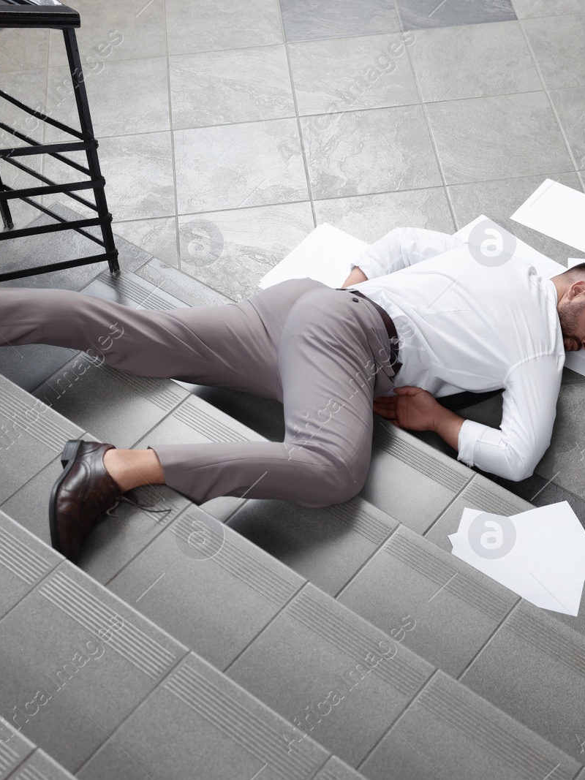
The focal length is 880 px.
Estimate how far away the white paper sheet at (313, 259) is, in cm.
302.5
